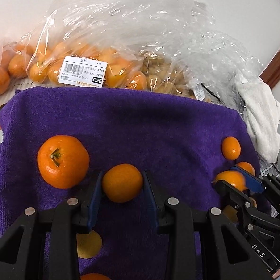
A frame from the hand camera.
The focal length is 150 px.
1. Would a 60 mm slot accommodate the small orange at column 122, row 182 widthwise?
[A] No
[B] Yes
B
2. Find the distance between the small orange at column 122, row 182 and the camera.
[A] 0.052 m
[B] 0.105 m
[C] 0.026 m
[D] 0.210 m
B
